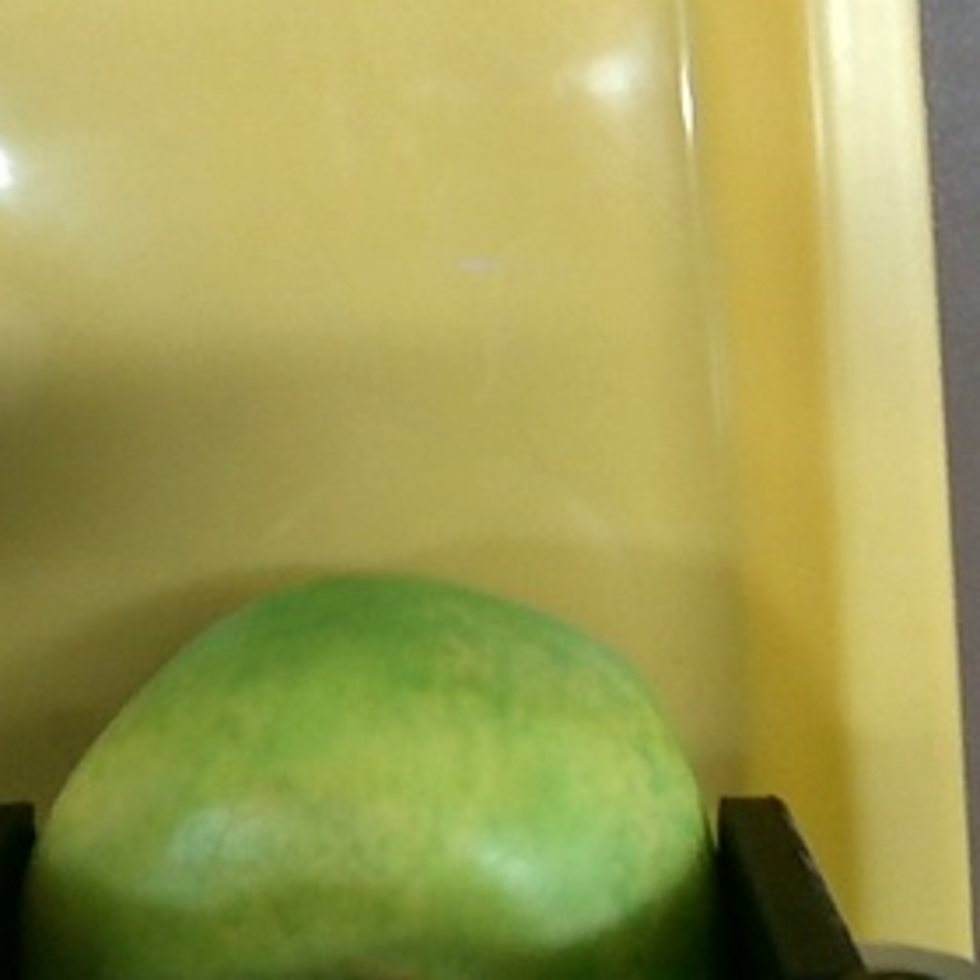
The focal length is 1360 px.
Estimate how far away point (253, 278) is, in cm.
19.2
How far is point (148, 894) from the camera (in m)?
0.13
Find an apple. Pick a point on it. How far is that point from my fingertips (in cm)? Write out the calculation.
Where the fingertips would meet: pixel (377, 841), depth ≈ 16.4 cm
Apple: pixel (369, 901), depth ≈ 12.8 cm
Ahead = object depth − fingertip depth = 12.8 − 16.4 = -3.6 cm
Right of the fingertips ≈ 0.2 cm
Down from the fingertips ≈ -0.7 cm
Total distance = √(ahead² + right² + down²) = √((-3.6)² + 0.2² + (-0.7)²) = 3.7 cm
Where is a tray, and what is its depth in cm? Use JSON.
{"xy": [19, 166], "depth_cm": 19.3}
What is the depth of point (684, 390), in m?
0.19
